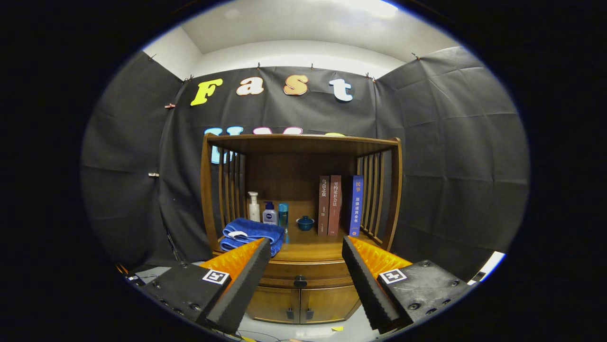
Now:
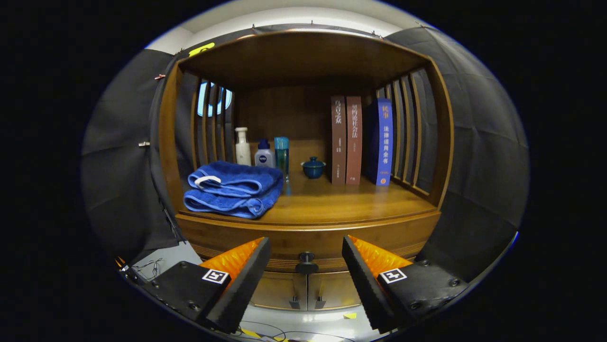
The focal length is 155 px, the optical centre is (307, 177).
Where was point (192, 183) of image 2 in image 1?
[226, 234]
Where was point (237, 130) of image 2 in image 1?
[250, 194]
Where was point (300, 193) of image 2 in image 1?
[296, 241]
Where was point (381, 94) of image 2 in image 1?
[360, 163]
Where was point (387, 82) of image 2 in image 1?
[365, 155]
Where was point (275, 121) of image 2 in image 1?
[277, 184]
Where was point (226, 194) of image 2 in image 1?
hidden
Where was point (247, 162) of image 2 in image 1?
[257, 218]
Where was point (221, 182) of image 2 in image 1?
[247, 236]
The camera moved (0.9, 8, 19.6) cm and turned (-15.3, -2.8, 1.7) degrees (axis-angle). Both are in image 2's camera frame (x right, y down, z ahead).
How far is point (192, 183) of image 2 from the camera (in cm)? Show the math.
Match in image 1: (226, 234)
Lens distortion: too large to triangulate
Depth ~ 24.4 cm
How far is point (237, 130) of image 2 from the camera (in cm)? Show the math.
Match in image 1: (250, 194)
Lens distortion: too large to triangulate
Depth ~ 40.0 cm
